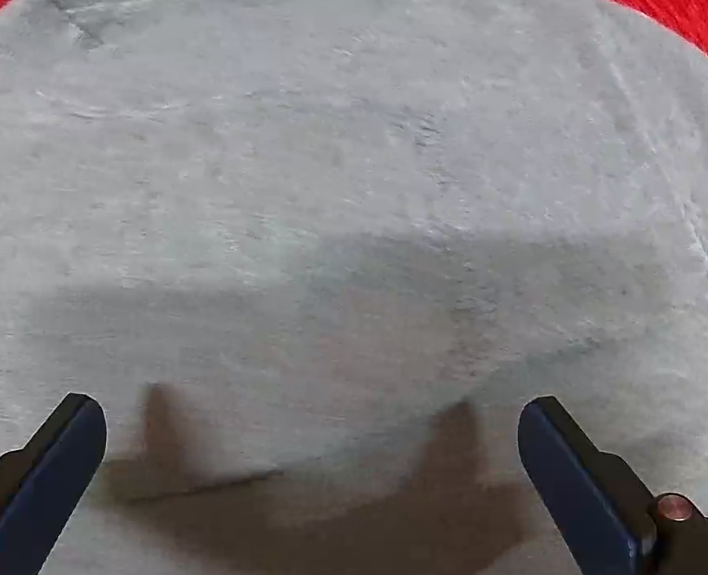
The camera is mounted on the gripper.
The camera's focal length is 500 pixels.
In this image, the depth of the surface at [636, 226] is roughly 17.9 centimetres.
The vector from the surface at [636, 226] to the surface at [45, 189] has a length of 23.7 centimetres.
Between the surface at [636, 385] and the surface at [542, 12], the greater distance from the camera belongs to the surface at [542, 12].
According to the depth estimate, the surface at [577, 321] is 16.9 centimetres from the camera.
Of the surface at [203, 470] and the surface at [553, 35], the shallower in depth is the surface at [203, 470].
